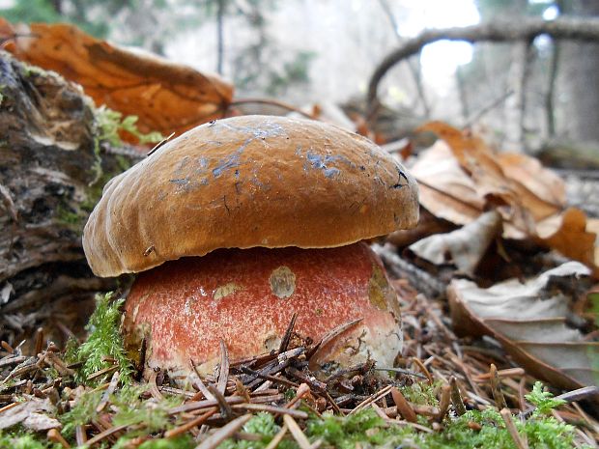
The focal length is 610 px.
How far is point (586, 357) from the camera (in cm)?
21.6
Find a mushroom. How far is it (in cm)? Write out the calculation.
Position in the image: (254, 243)
Edges: (86, 255), (416, 220)
Size in pixels = sqrt((416 - 86)**2 + (255 - 220)**2) = 332 px
Physical size ~ 10.0 cm
Distance from the camera = focal length * physical size / size in pixels = 610 * 10.0 / 332 = 18.4 cm
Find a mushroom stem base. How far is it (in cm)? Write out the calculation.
Position in the image: (263, 306)
Edges: (126, 314), (396, 298)
Size in pixels = sqrt((396 - 126)**2 + (314 - 298)**2) = 270 px
Physical size ~ 8.4 cm
Distance from the camera = focal length * physical size / size in pixels = 610 * 8.4 / 270 = 19.0 cm
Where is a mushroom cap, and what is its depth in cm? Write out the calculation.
Position in the image: (248, 194)
Edges: (89, 220), (408, 174)
Size in pixels = sqrt((408 - 89)**2 + (220 - 174)**2) = 322 px
Physical size ~ 9.3 cm
Distance from the camera = focal length * physical size / size in pixels = 610 * 9.3 / 322 = 17.6 cm
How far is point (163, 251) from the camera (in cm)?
17.2
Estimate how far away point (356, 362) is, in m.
0.185
